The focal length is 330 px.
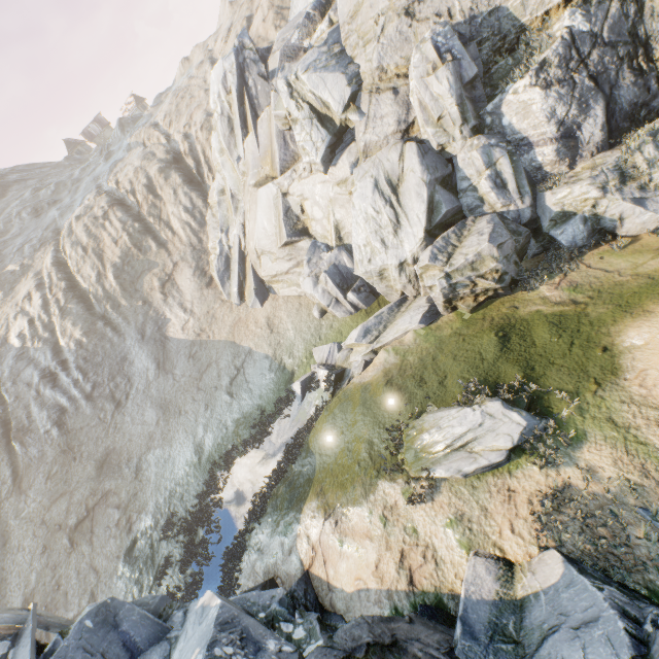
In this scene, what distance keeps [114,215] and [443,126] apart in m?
34.9

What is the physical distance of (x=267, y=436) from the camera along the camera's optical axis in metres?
17.3

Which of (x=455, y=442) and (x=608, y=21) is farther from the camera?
(x=608, y=21)

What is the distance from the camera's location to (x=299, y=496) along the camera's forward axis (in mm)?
13414

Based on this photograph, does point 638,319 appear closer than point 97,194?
Yes

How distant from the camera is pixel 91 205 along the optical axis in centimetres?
3806

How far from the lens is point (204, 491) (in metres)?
17.6

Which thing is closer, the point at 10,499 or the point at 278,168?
the point at 278,168

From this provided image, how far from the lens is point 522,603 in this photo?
605 cm

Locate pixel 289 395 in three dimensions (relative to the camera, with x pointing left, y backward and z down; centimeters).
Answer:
(217, -1802, 363)

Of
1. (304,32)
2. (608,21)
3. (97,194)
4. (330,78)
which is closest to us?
(608,21)

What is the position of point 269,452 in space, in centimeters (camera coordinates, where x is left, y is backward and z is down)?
(307, -1680, 627)

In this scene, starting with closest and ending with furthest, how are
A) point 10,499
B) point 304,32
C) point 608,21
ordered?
point 608,21
point 304,32
point 10,499

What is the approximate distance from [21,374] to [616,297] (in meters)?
41.0

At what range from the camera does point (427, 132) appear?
13.6m

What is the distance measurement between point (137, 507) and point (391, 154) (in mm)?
23973

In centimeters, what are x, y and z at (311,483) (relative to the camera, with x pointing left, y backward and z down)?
(73, -1332, 622)

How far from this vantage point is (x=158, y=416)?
2338 cm

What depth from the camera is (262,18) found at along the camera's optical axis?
1262 inches

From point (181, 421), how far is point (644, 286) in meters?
23.9

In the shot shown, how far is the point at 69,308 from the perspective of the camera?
3142 centimetres

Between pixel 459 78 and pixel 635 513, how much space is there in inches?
558

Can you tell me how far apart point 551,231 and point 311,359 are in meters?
12.2
